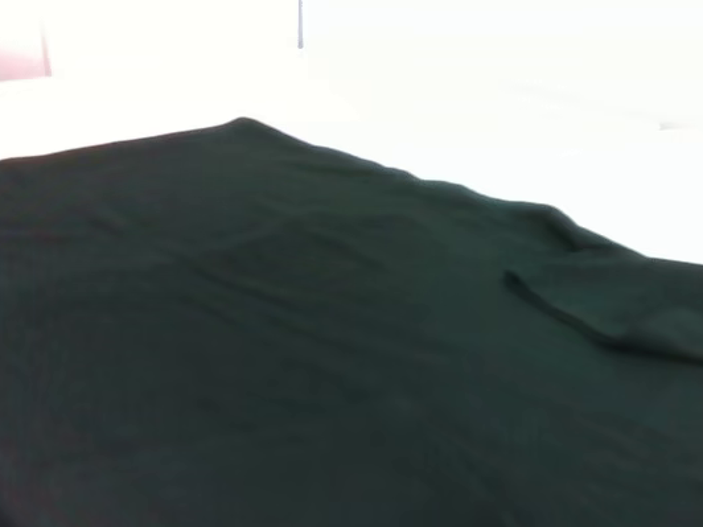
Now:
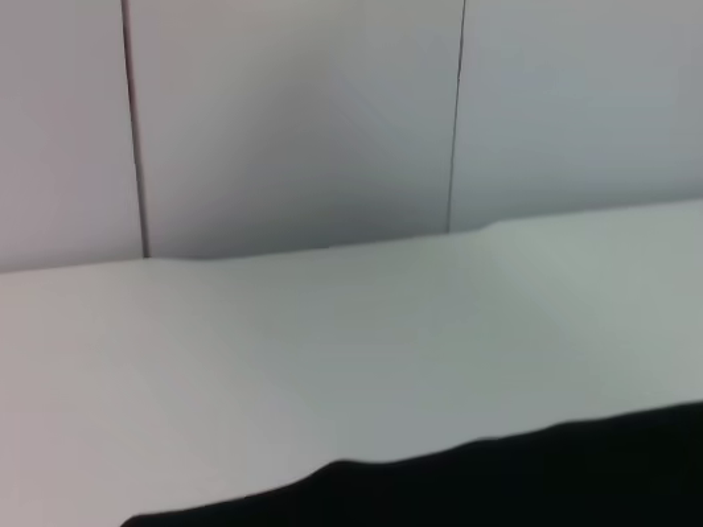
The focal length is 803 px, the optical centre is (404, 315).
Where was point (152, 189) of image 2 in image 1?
out of view
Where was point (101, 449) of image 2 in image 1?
out of view
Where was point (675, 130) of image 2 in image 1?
out of view
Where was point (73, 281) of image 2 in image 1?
out of view
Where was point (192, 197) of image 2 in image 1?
out of view
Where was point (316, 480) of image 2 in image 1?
out of view
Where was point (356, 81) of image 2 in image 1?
out of view
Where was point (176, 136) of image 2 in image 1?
out of view
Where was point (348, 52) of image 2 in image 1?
out of view
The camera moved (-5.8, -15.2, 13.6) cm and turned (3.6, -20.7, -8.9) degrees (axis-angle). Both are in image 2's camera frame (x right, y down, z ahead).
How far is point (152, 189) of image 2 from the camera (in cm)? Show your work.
Same point in image 1: out of view, so can't triangulate
Depth ≈ 77.3 cm
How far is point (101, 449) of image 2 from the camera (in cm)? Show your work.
Same point in image 1: out of view, so can't triangulate
Depth ≈ 48.6 cm
